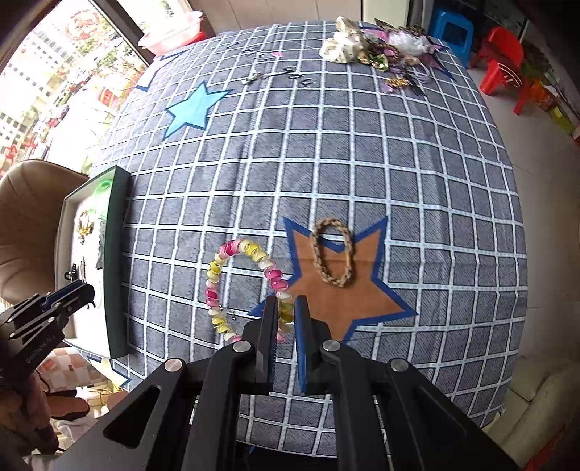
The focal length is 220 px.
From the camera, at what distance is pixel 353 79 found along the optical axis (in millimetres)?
250

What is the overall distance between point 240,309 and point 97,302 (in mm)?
264

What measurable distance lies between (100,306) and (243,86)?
42.1 cm

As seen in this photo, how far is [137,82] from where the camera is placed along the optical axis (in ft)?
1.214

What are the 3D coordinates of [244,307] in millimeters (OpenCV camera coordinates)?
(-41, 62, 223)

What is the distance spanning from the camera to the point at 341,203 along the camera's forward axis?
22.3cm

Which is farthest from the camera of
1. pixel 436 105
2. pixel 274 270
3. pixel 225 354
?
pixel 436 105

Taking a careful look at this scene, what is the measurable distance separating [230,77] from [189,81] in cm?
10.1

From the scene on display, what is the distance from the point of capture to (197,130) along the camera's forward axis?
28.0 centimetres

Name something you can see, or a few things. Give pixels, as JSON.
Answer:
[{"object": "braided rope bracelet", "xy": [334, 257]}]

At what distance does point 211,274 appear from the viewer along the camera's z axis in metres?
0.144

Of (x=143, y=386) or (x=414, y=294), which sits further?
(x=414, y=294)

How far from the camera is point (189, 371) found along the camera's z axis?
6.3 centimetres

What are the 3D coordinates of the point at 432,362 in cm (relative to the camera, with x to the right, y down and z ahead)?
(15.8, 12.3, 17.6)

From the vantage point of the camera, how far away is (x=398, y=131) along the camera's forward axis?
225 mm

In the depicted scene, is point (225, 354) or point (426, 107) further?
point (426, 107)

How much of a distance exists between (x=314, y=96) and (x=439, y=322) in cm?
31.7

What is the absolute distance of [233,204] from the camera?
0.806ft
